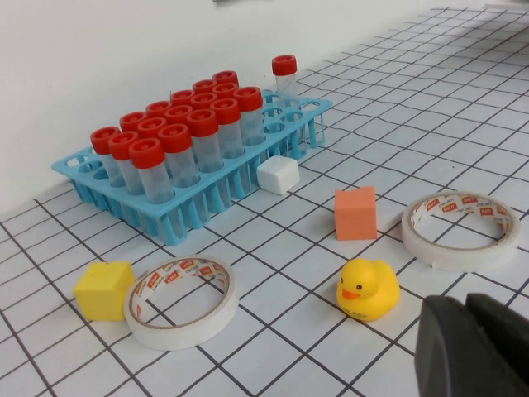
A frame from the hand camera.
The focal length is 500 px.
**I'm curious how wide the white cube near (278,174) is. In centimeters, please.**
5.0 centimetres.

**From the camera's point of view, which is nearer: the yellow cube near (100,291) or the blue test-tube rack?**
The yellow cube.

**What width must the gripper clear to close on the yellow duck? In centimeters, please.**
5.0 centimetres.

**Range to the yellow duck? In centimeters, please.**
37.7 centimetres.

